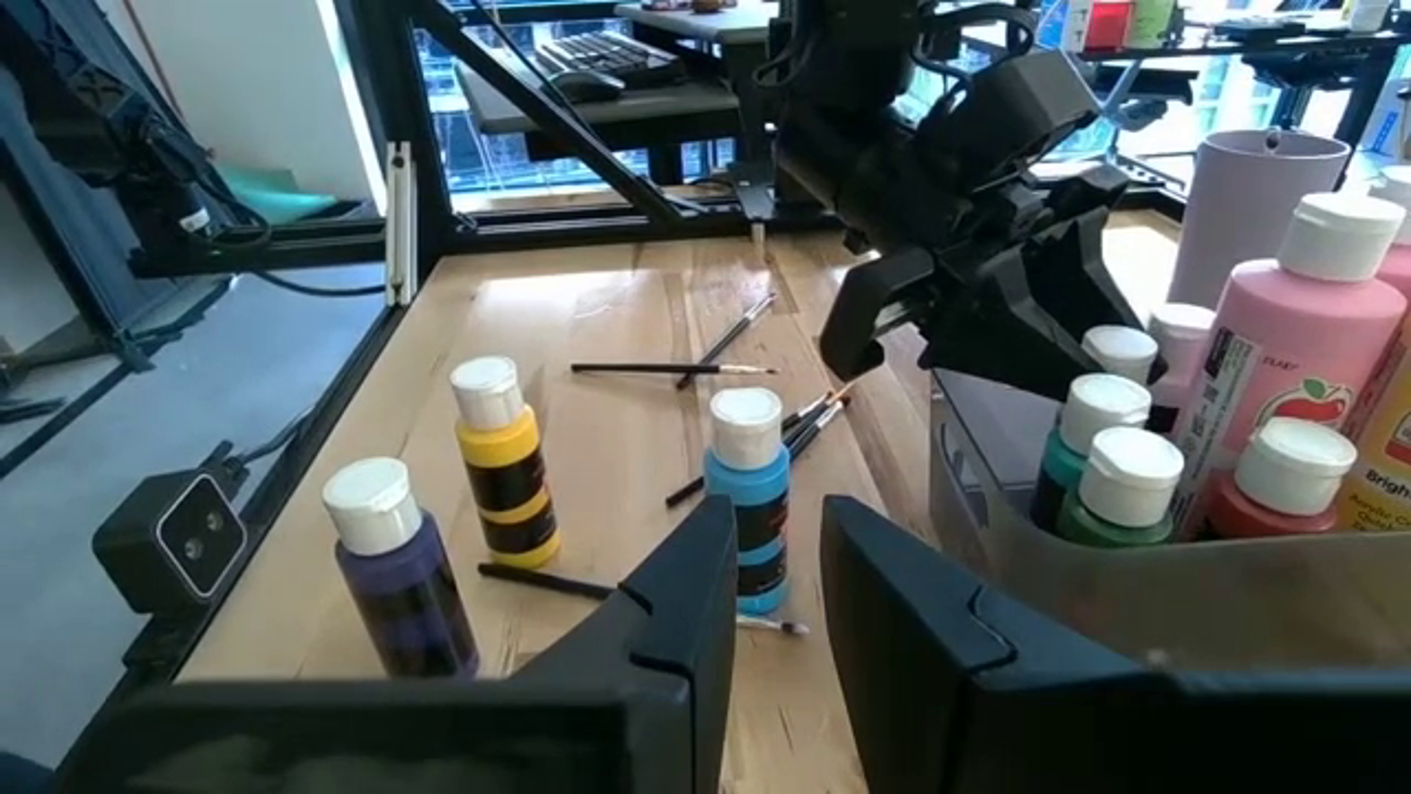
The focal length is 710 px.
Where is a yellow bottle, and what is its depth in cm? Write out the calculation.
Position in the image: (497, 428)
Endpoints: (468, 472), (541, 454)
Span in pixels = √((541 - 468)² + (472 - 454)²) = 75 px
True span ≈ 3.1 cm
Distance from the camera = focal length × true span / span in pixels = 710 × 3.1 / 75 = 29.3 cm
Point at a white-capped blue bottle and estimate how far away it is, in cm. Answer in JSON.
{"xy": [746, 455], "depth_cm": 26.5}
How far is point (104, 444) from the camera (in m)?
1.925
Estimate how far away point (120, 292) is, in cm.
237.0
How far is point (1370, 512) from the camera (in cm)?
25.7
